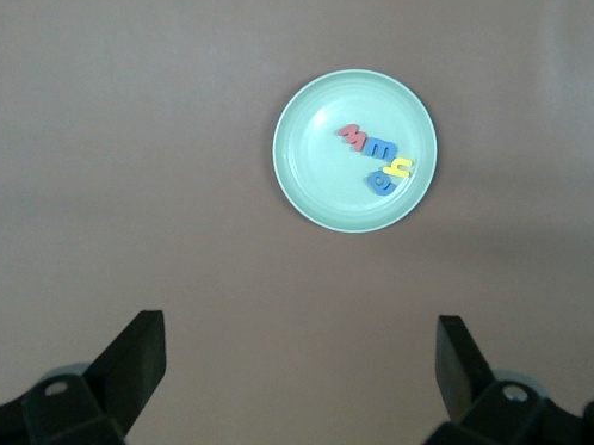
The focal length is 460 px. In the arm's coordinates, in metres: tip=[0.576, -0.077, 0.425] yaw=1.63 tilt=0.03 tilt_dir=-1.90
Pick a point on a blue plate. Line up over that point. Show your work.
Blue plate: at (333, 179)
Spot straight below the gripper: (333, 187)
Gap right in the image ≈ -0.001 m
Gap up in the image ≈ 0.010 m
Image right, in the arm's axes = (cos(yaw), sin(yaw)) = (cos(1.63), sin(1.63)) = (-0.059, 0.998)
Image up, in the arm's axes = (-sin(yaw), cos(yaw)) = (-0.998, -0.059)
Move = gap right × image right + gap up × image up = -0.001 × (-0.059, 0.998) + 0.010 × (-0.998, -0.059) = (-0.010, -0.002) m
Goal = tip + move = (0.576, -0.077) + (-0.010, -0.002) = (0.566, -0.079) m
Length of the move = √((-0.010)² + (-0.002)²) = 0.010 m
Already lined up (within 0.02 m)? 0.010 < 0.02, so yes
